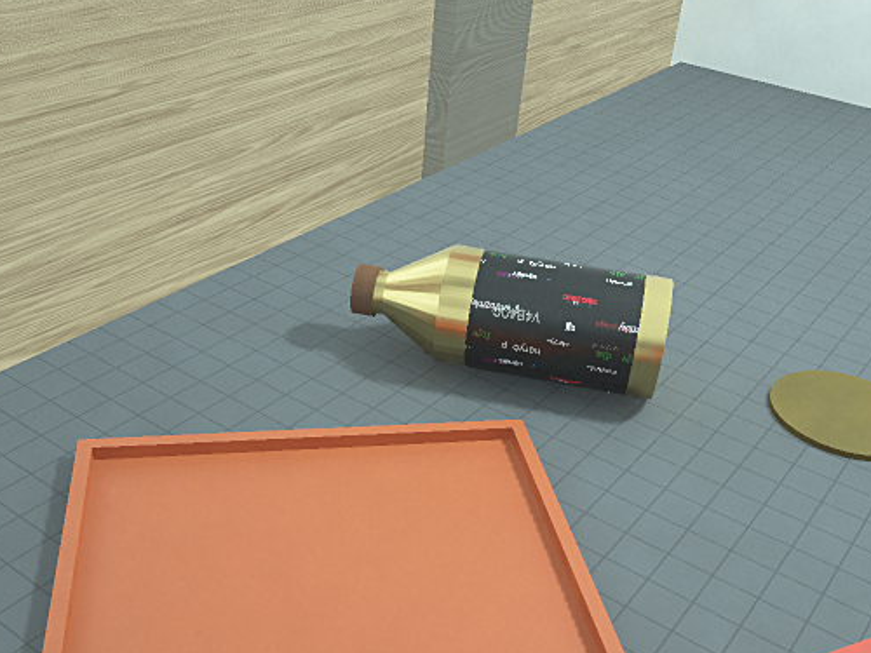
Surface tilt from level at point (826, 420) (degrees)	0°
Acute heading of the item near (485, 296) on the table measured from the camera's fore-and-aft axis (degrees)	81°
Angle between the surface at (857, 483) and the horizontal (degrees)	0°
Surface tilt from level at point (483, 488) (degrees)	0°
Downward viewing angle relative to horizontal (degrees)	30°
